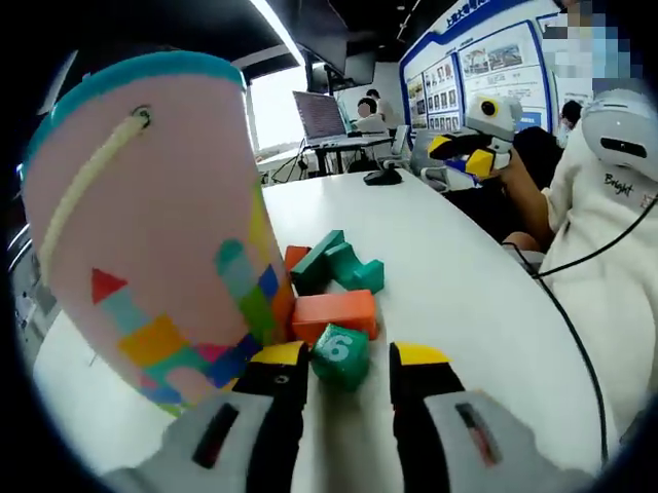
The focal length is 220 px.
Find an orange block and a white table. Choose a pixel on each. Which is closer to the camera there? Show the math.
Orange block: pixel (330, 313), depth ~ 14.9 cm
White table: pixel (453, 277), depth ~ 20.4 cm
Depths: 14.9 < 20.4
Answer: orange block
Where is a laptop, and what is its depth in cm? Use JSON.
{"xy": [319, 119], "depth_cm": 80.0}
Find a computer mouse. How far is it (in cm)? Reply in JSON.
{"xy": [384, 178], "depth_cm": 51.8}
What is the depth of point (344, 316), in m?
0.144
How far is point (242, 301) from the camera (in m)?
0.102
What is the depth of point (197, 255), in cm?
7.5
